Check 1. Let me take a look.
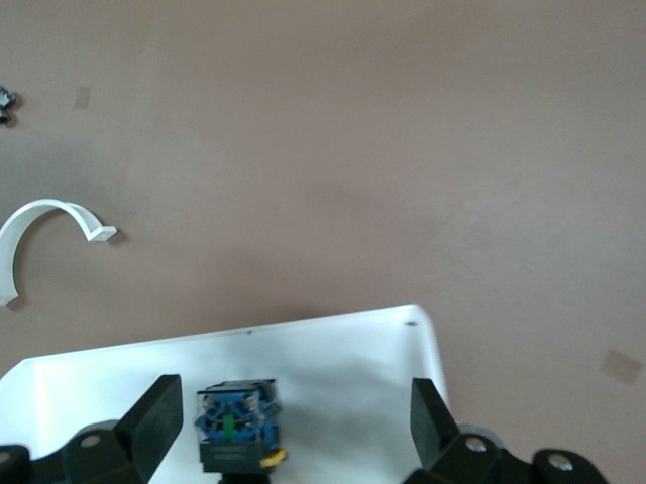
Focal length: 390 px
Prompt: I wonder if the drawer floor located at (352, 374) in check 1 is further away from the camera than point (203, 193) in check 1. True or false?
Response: False

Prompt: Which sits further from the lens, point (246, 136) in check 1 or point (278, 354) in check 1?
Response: Point (246, 136) in check 1

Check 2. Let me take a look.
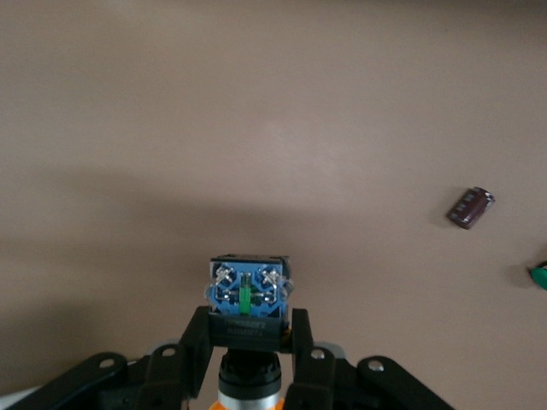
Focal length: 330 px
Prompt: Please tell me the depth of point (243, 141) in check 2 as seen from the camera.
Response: ~0.441 m

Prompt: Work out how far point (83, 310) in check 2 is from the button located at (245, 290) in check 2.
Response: ~0.423 m

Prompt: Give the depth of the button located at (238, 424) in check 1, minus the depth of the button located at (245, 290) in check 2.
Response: 0.047 m

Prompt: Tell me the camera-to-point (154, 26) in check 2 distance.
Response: ~0.430 m

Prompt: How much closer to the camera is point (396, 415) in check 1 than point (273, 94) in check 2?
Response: 0.226 m

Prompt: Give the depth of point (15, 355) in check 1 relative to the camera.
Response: ~0.511 m

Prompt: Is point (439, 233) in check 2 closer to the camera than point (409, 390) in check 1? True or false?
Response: False

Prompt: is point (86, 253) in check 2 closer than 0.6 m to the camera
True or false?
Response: True

